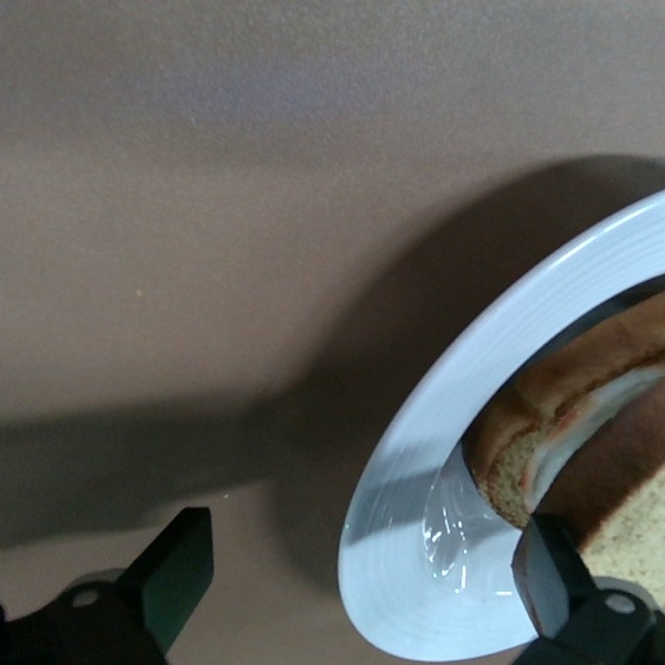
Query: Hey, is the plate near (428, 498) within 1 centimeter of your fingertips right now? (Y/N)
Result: N.
